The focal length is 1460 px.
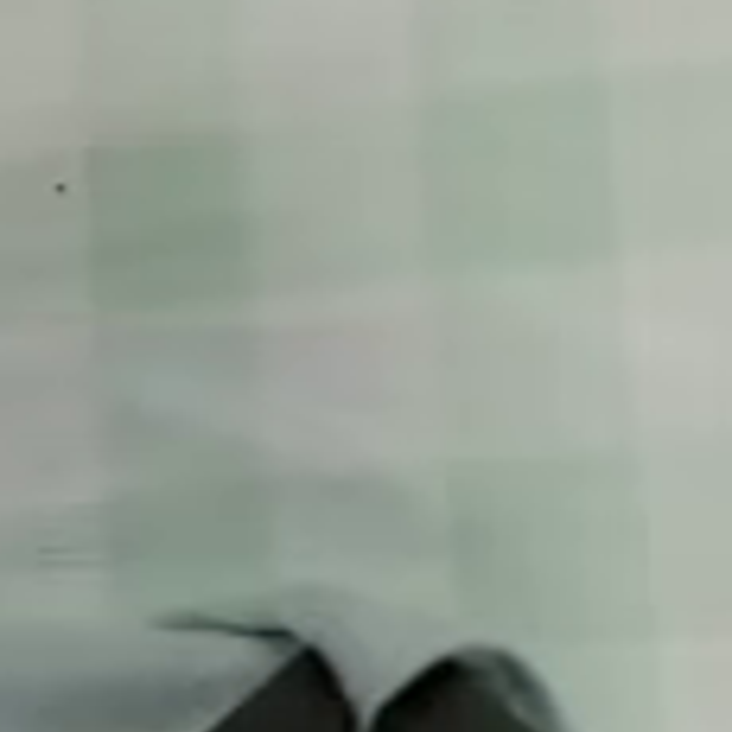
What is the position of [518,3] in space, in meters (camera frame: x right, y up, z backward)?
(0.034, 0.080, -0.323)

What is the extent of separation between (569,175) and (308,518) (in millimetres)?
94

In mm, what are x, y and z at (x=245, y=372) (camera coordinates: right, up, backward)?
(-27, -1, -324)

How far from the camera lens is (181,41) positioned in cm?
33.7

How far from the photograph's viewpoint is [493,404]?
1.035ft

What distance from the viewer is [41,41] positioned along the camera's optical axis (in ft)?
1.13

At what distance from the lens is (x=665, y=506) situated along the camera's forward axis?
0.30 meters

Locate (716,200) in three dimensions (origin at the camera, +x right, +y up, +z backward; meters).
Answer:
(0.074, 0.035, -0.311)

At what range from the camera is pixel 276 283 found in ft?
1.07

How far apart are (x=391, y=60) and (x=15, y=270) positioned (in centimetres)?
9.9

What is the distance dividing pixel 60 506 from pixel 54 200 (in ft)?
0.23

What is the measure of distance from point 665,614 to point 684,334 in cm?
5.9

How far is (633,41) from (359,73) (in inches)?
2.38

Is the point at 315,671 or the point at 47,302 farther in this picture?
the point at 47,302

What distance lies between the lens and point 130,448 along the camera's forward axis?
329mm

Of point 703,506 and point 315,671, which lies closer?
point 315,671

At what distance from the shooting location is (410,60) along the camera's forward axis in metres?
0.33

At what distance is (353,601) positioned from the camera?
0.32m

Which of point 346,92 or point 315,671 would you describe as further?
point 346,92

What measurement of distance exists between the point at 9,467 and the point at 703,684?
161 mm

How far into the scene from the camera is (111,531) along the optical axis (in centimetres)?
32.8
